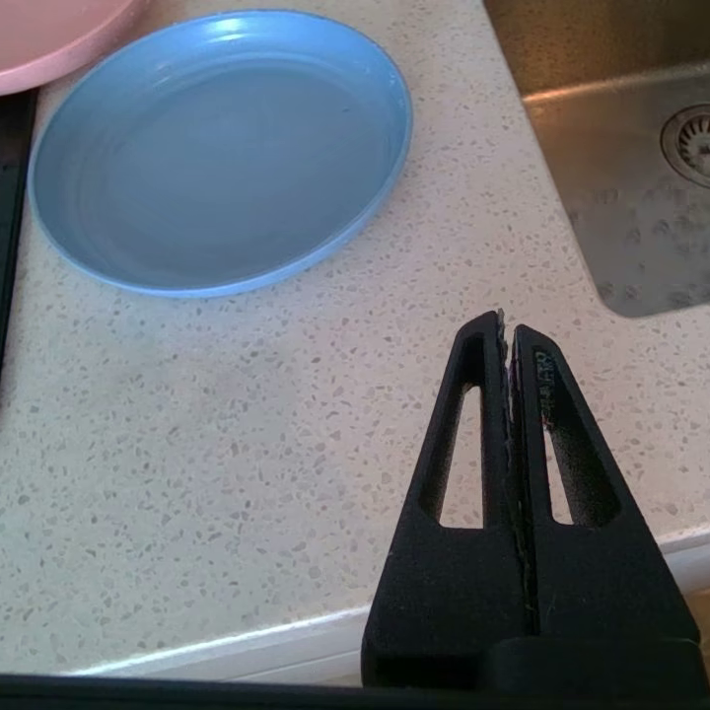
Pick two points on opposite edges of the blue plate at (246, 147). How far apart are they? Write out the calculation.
Real size ~ 20.7 cm
Edge pixels: (32, 207), (409, 102)
Size in the image = sqrt((409 - 32)**2 + (207 - 102)**2) = 391 px
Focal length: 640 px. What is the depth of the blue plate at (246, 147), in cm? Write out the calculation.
Distance from the camera = focal length * real size / size in the image = 640 * 20.7 / 391 = 33.9 cm
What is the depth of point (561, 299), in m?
0.306
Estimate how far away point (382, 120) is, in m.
0.356
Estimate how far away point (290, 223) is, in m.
0.345
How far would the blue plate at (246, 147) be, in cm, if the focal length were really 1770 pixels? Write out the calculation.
Distance from the camera = focal length * real size / size in the image = 1770 * 20.7 / 391 = 93.7 cm
